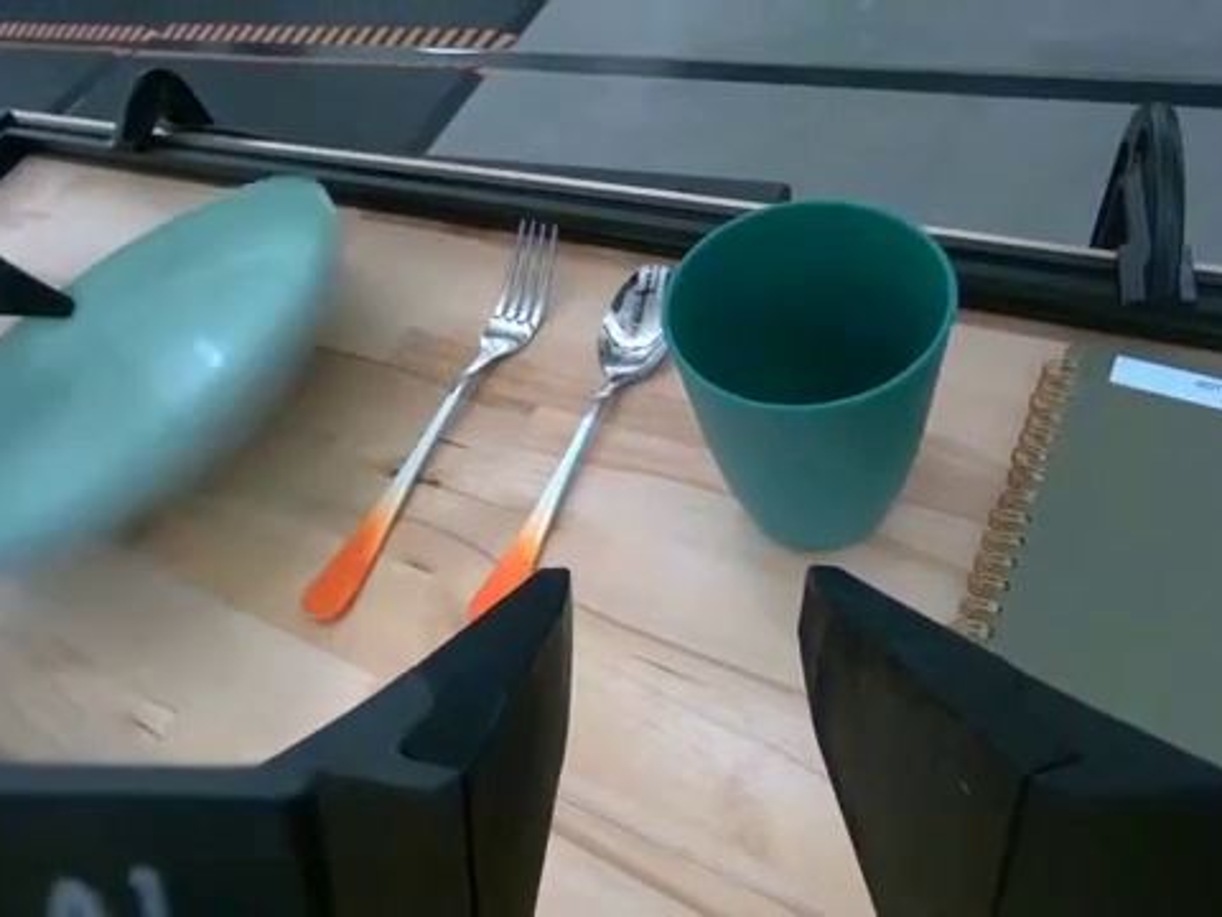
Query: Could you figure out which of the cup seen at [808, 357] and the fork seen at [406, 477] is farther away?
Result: fork
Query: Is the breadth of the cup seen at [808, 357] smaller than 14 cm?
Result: yes
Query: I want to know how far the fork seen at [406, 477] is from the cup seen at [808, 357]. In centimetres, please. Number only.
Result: 17.7
